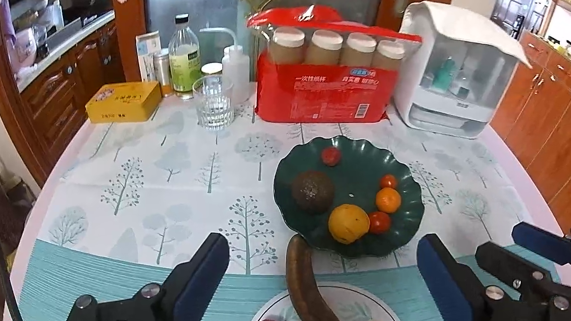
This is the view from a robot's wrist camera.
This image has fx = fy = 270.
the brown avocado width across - 5.9 cm
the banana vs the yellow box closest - the banana
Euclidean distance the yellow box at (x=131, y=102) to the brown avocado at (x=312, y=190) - 43.8 cm
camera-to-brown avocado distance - 35.6 cm
